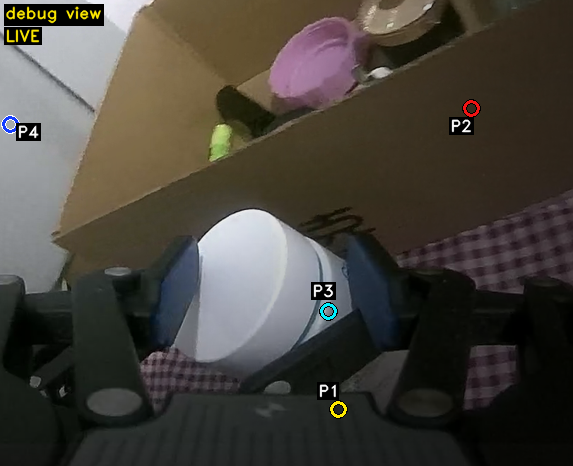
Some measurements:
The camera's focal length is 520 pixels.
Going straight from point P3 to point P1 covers 8 cm.
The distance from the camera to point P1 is 6 cm.
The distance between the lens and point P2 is 19 cm.
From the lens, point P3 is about 14 cm away.
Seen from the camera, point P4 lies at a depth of 119 cm.
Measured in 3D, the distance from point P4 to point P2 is 129 cm.
